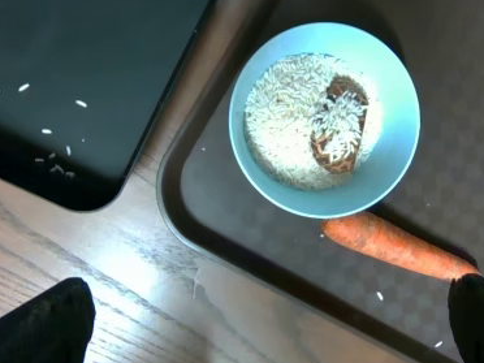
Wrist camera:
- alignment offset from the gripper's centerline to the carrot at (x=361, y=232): 0.060 metres right, 0.103 metres down
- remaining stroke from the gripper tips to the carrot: 0.160 metres
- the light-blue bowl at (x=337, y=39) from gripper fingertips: 0.212 metres
